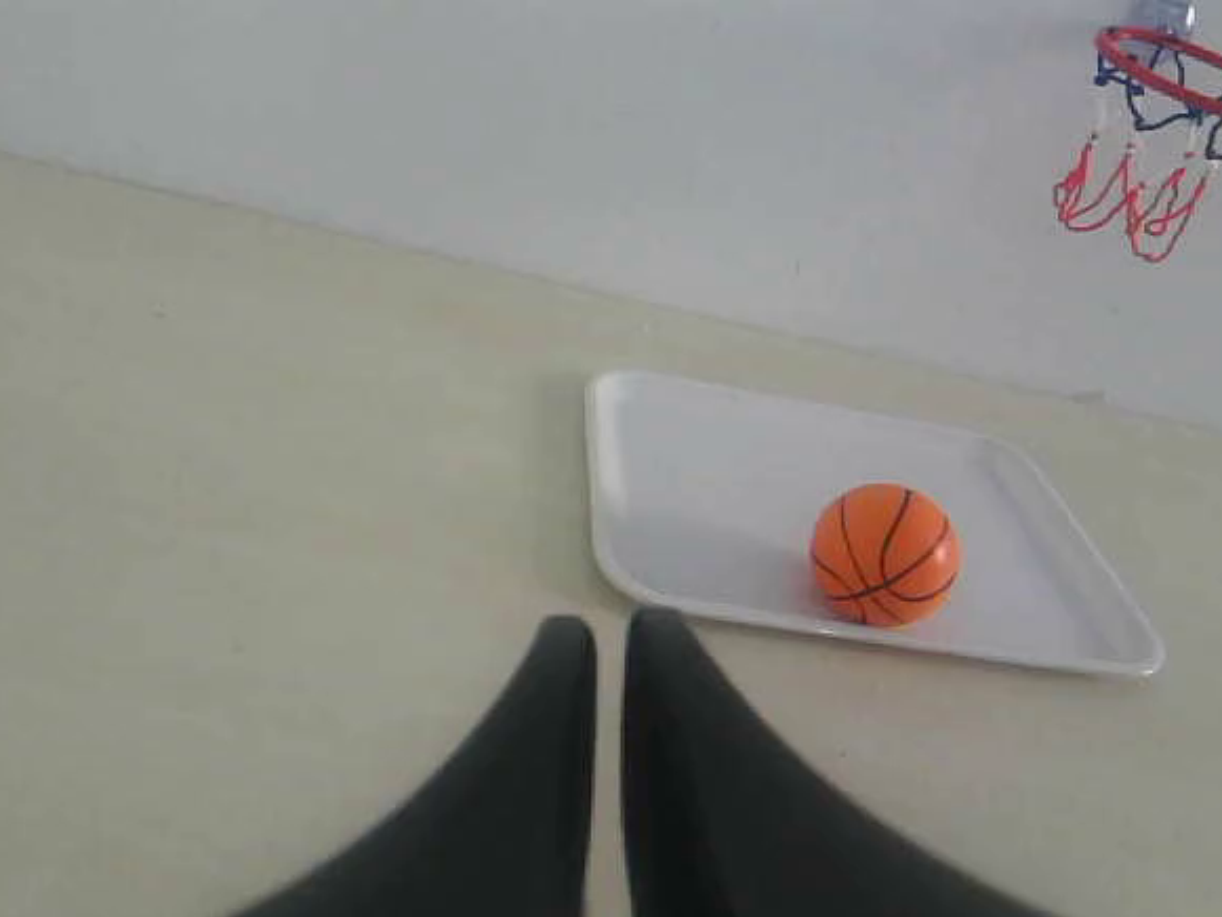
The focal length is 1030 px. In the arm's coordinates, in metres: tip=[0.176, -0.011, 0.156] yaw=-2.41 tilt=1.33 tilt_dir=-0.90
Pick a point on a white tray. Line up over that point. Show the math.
White tray: at (709, 474)
Spot straight below the gripper: below the picture
Offset right in the picture ~ 0.097 m
Offset up in the picture ~ 0.339 m
Picture right, in the arm's axes = (cos(yaw), sin(yaw)) = (cos(-2.41), sin(-2.41)) = (-0.744, -0.668)
Picture up, in the arm's axes = (-sin(yaw), cos(yaw)) = (0.668, -0.744)
Move = offset right * picture right + offset up * picture up = 0.097 * (-0.744, -0.668) + 0.339 * (0.668, -0.744) = (0.154, -0.317) m
Target = tip + move = (0.176, -0.011) + (0.154, -0.317) = (0.330, -0.328) m
Distance to move = sqrt(0.154**2 + (-0.317)**2) = 0.352 m
Lined up before moving (within 0.02 m)? 0.352 >= 0.02, so no
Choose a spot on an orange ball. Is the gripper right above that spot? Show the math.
Orange ball: at (886, 552)
Spot straight below the gripper: below the picture
Offset right in the picture ~ 0.146 m
Offset up in the picture ~ 0.236 m
Picture right, in the arm's axes = (cos(yaw), sin(yaw)) = (cos(-2.41), sin(-2.41)) = (-0.744, -0.668)
Picture up, in the arm's axes = (-sin(yaw), cos(yaw)) = (0.668, -0.744)
Move = offset right * picture right + offset up * picture up = 0.146 * (-0.744, -0.668) + 0.236 * (0.668, -0.744) = (0.049, -0.273) m
Target = tip + move = (0.176, -0.011) + (0.049, -0.273) = (0.225, -0.284) m
Distance to move = sqrt(0.049**2 + (-0.273)**2) = 0.277 m
Lined up (within 0.02 m)? 0.277 >= 0.02, so no
